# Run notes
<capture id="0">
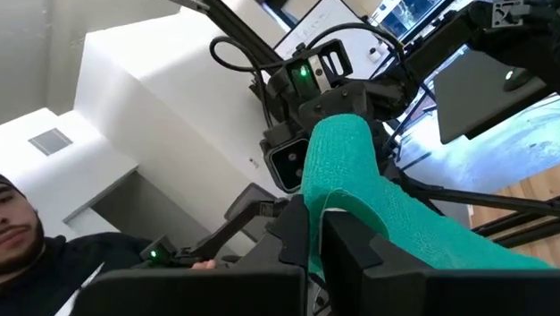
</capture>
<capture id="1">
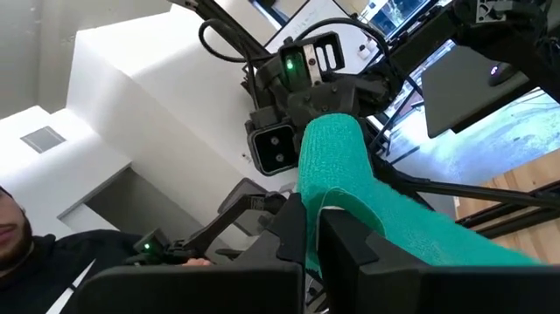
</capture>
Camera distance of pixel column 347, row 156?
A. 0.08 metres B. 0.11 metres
B
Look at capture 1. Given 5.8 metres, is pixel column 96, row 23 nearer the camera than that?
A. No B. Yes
B
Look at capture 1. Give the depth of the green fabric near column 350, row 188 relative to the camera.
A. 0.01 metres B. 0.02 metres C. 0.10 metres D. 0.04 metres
C
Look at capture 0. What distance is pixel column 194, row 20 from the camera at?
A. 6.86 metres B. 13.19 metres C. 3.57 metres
C
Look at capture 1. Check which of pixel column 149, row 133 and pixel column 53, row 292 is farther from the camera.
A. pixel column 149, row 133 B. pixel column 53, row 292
A
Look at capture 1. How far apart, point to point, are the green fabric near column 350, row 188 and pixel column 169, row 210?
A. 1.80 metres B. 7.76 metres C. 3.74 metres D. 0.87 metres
C
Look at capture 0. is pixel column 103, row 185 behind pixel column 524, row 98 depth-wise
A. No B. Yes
B
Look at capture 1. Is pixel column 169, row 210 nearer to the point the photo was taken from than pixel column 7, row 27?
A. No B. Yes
A
